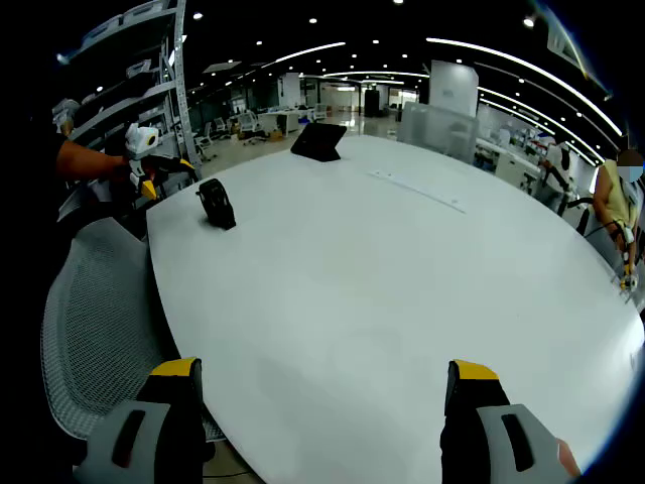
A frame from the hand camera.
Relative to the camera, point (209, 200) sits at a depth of thirty-seven centimetres.
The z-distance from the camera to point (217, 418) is fourteen centimetres.
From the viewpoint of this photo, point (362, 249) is thirty-three centimetres away.
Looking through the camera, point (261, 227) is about thirty-eight centimetres away.
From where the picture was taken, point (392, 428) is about fifteen centimetres away.
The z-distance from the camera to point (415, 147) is eighty-six centimetres.
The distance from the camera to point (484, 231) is thirty-six centimetres.
